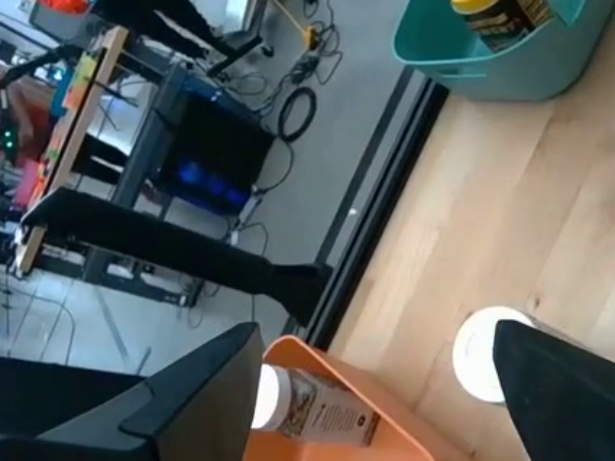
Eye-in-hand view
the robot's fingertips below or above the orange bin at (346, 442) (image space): above
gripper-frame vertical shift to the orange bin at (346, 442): 19.9 cm down
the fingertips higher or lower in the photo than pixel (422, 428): higher
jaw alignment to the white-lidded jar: 3.4 cm left; 14.9 cm down
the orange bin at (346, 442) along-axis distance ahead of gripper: 19.8 cm
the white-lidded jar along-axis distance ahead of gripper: 17.5 cm
